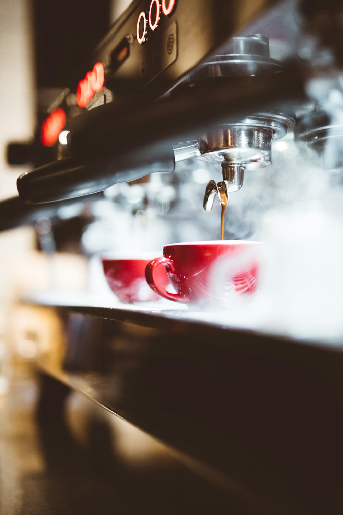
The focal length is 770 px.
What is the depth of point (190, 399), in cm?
54.6
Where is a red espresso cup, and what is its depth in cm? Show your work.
Pixel: (206, 271)
Edges: (145, 277), (256, 265)
Size in pixels = √((256 - 145)² + (277 - 265)²) = 112 px
Physical size ≈ 9.2 cm
Depth = focal length × physical size / size in pixels = 770 × 9.2 / 112 = 63.2 cm
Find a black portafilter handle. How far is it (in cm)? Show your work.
Pixel: (92, 174)
Edges: (18, 189), (173, 155)
Size in pixels = √((173 - 18)² + (189 - 155)²) = 159 px
Physical size ≈ 13.5 cm
Depth = focal length × physical size / size in pixels = 770 × 13.5 / 159 = 65.4 cm
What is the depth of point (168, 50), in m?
0.613
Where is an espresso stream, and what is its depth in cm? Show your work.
Pixel: (223, 208)
Edges: (220, 186), (222, 239)
Size in pixels = √((222 - 220)² + (239 - 186)²) = 53 px
Physical size ≈ 4.6 cm
Depth = focal length × physical size / size in pixels = 770 × 4.6 / 53 = 66.8 cm
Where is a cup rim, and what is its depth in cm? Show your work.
Pixel: (215, 242)
Edges: (164, 245), (260, 241)
Size in pixels = √((260 - 164)² + (245 - 241)²) = 96 px
Physical size ≈ 8.0 cm
Depth = focal length × physical size / size in pixels = 770 × 8.0 / 96 = 64.2 cm
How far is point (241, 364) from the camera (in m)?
0.500
